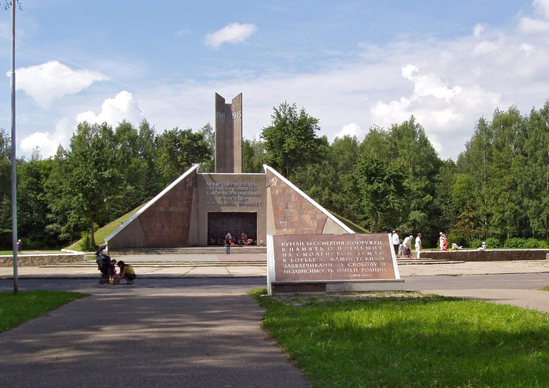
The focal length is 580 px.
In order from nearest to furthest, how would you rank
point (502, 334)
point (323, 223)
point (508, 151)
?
point (502, 334) < point (323, 223) < point (508, 151)

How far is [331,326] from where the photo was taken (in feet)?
27.1

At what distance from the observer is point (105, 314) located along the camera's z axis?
10.4m

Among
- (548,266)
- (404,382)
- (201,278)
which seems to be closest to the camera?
(404,382)

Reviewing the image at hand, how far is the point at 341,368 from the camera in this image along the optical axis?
5.89m

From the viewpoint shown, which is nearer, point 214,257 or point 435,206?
point 214,257

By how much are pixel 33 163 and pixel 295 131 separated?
34.4 meters

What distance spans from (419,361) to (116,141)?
225ft

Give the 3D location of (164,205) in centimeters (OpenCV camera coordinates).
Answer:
(-696, 72, 3675)

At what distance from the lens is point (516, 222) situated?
56125mm

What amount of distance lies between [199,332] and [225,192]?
1192 inches

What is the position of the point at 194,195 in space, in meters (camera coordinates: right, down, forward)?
(-5.24, 0.07, 38.25)

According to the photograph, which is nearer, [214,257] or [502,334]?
[502,334]

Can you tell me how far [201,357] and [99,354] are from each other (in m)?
1.29

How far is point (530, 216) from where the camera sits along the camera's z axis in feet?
178

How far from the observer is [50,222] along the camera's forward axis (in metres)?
61.3

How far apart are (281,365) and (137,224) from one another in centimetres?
2939

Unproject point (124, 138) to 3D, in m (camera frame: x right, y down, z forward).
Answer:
(-18.21, -6.72, 70.69)

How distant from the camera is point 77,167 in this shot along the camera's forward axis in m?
39.0

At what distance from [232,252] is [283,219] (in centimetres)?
416

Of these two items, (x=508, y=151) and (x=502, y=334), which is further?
(x=508, y=151)

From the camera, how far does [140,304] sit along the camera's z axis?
473 inches

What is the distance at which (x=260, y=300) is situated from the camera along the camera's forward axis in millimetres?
12203
